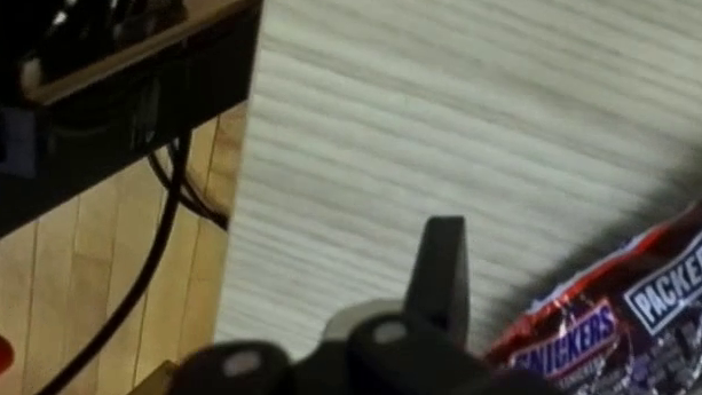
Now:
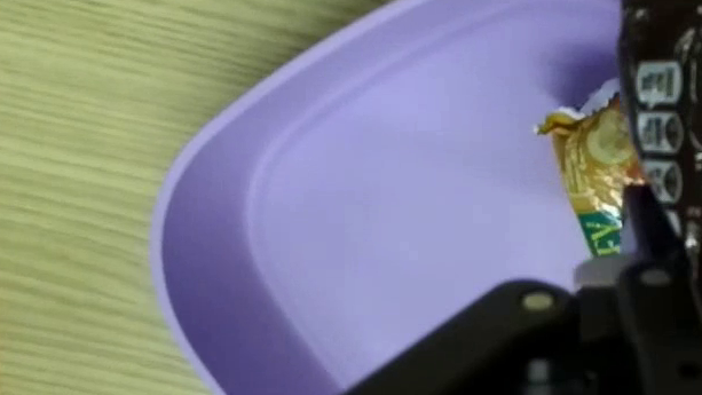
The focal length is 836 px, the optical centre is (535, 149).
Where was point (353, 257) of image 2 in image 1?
out of view
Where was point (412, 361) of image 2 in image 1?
on the gripper
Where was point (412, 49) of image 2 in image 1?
out of view
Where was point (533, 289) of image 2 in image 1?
on the gripper
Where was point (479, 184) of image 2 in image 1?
out of view
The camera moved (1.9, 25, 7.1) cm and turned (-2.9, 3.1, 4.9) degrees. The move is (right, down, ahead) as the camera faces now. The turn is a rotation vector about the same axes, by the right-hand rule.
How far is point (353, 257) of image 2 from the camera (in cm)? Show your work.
Match in image 1: out of view, so can't triangulate
Estimated depth ≈ 25.8 cm
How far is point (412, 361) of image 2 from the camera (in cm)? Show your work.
Match in image 1: it moves with the camera, so can't triangulate
Estimated depth ≈ 10.7 cm
